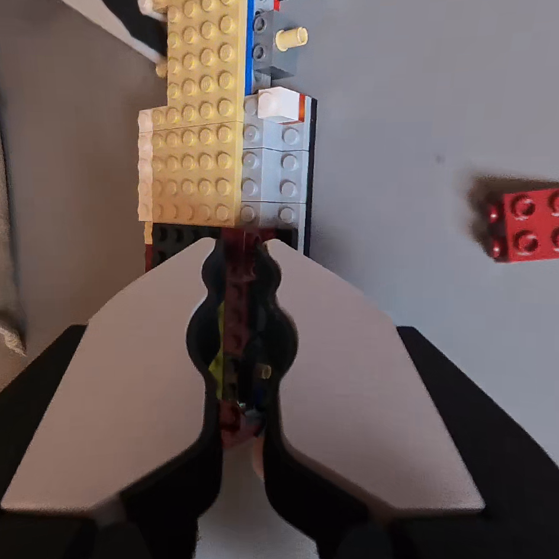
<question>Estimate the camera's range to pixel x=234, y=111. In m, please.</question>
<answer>Pixel x=234, y=111 sits about 0.14 m away.</answer>
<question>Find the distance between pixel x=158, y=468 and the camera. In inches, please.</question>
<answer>Approximately 3 in.</answer>
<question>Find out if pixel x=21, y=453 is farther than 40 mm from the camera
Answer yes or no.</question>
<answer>yes</answer>
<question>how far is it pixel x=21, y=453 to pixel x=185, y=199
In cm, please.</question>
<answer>The distance is about 11 cm.</answer>
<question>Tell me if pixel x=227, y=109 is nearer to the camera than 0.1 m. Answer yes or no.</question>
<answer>no</answer>
